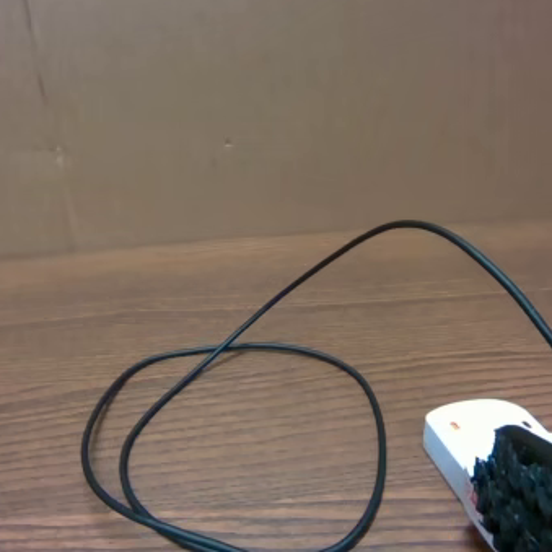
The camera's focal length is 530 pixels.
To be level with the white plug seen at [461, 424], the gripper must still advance 166 mm.
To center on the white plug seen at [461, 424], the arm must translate right.
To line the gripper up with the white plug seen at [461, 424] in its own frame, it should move 130 mm right and 143 mm down.
